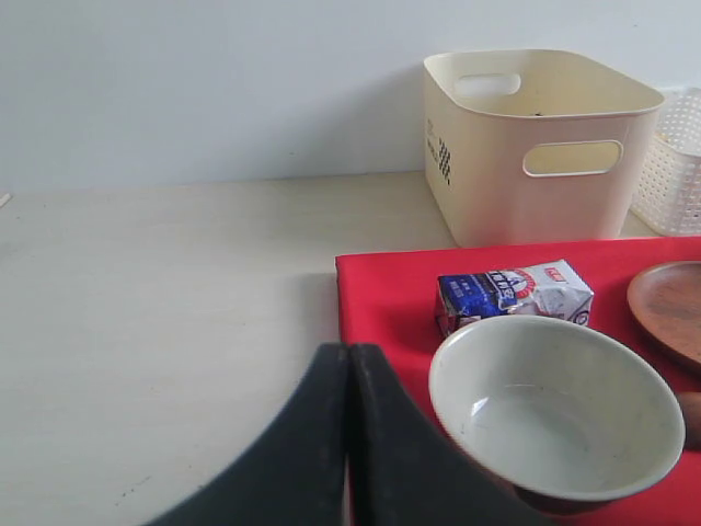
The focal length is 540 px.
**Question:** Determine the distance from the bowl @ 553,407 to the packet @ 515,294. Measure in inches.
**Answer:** 2.8in

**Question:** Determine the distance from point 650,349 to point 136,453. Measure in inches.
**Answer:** 13.6in

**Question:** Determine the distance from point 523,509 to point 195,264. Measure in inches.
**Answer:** 19.0in

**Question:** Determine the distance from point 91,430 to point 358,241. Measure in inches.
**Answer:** 11.2in

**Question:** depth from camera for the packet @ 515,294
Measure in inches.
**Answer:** 13.9in

